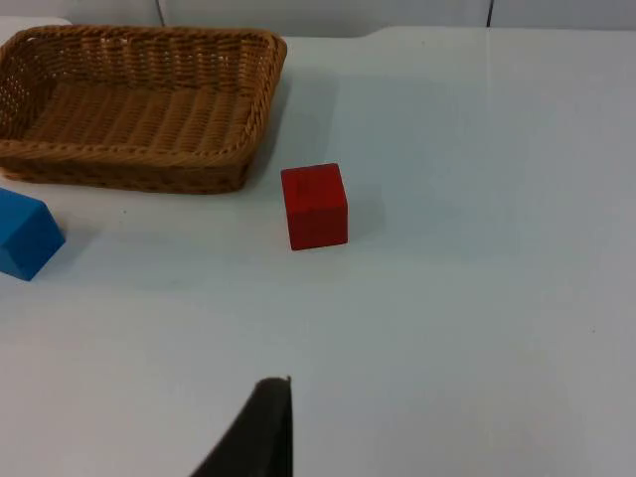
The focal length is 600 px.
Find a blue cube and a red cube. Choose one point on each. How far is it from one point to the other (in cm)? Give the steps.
Blue cube: pixel (25, 236), depth ≈ 48.2 cm
Red cube: pixel (315, 206), depth ≈ 47.3 cm
Gap in the image plane ≈ 23.0 cm
Depth gap = 48.2 - 47.3 = 0.9 cm
Straight-line distance = √(gap in the image plane² + depth gap²) = √(23.0² + 0.9²) = 23.0 cm
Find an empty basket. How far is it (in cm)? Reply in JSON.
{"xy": [140, 164], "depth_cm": 50.1}
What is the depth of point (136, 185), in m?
0.553
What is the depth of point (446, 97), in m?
0.627
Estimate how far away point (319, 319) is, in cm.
46.1
